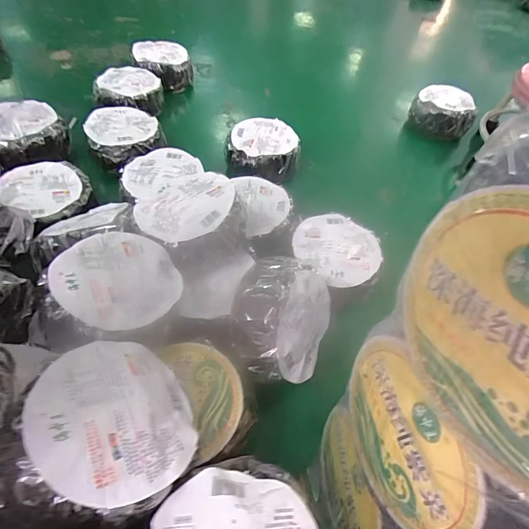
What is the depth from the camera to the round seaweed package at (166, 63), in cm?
112.1
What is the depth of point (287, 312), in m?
0.496
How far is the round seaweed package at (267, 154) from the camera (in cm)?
88.1
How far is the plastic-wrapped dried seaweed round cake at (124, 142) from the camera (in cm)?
86.0
